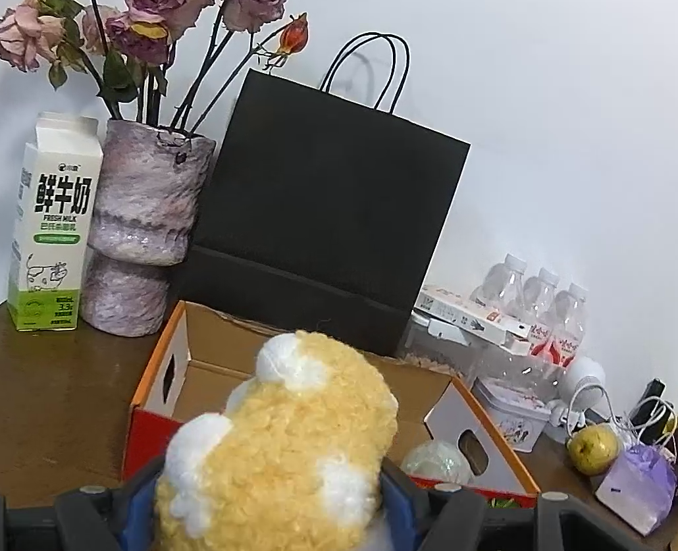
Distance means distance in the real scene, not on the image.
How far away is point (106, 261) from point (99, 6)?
11.45 inches

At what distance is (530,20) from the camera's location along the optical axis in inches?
23.24

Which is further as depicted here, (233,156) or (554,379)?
(554,379)

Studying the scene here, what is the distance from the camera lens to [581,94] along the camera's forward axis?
0.624m

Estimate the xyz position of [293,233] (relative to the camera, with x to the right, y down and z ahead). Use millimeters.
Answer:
(-47, -45, 520)

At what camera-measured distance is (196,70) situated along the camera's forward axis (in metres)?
0.561

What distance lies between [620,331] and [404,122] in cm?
52.0

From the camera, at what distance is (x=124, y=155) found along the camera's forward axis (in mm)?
462

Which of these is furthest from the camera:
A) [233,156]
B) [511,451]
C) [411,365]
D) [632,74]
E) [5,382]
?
[632,74]

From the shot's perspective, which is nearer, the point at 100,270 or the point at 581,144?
the point at 100,270

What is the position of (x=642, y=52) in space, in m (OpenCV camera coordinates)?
(0.487, -0.367, 0.612)

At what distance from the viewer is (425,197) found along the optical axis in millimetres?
520

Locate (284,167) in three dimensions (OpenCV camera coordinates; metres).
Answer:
(-0.055, -0.114, 0.505)

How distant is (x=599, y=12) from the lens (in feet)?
1.944

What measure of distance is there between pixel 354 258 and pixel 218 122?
247mm

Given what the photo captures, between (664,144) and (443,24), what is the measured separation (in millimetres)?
406

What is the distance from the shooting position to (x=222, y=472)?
108 millimetres

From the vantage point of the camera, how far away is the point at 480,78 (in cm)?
60.7

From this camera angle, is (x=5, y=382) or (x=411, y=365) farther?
(x=411, y=365)

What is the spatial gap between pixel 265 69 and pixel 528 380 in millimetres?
551

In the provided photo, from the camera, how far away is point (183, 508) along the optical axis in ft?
0.341

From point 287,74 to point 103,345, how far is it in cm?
39.2

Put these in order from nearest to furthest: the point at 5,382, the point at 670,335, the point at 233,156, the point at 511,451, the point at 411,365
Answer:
the point at 5,382 < the point at 511,451 < the point at 233,156 < the point at 411,365 < the point at 670,335
